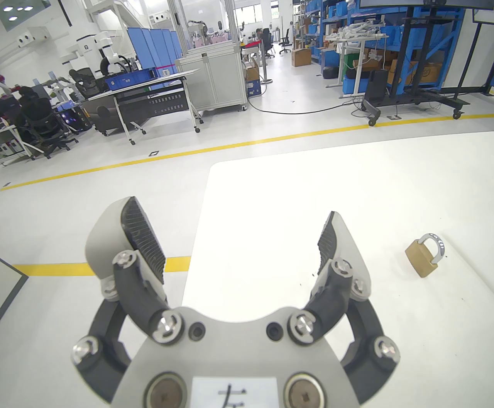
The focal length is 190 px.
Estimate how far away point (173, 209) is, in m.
1.563
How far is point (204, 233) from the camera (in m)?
0.373
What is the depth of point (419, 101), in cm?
198.0
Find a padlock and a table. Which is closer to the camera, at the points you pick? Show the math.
Padlock: at (425, 257), depth ≈ 23.8 cm
Table: at (270, 186), depth ≈ 43.8 cm
Compare the depths: 23.8 < 43.8
Closer to the camera: padlock
